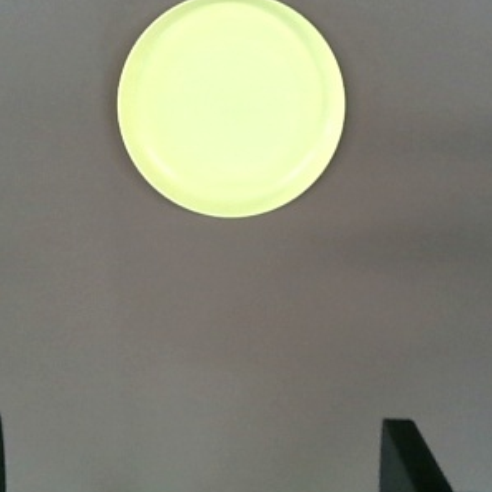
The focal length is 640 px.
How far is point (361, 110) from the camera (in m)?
0.543
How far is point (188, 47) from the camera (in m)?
0.521
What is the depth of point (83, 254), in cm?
57.6
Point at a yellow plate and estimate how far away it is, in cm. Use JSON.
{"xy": [231, 86], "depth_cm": 53.3}
